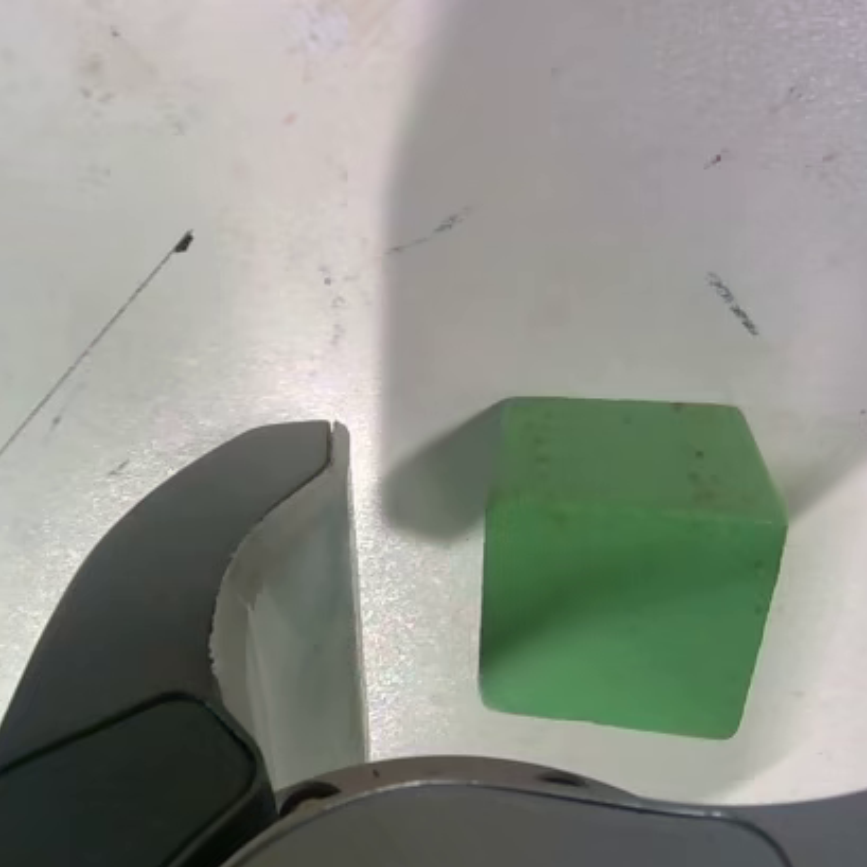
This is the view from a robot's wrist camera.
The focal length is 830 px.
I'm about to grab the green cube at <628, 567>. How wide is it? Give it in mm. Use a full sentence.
The green cube at <628, 567> measures 38 millimetres across.
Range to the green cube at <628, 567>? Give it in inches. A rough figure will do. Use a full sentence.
Relative to the camera, the green cube at <628, 567> sits at a depth of 4 inches.
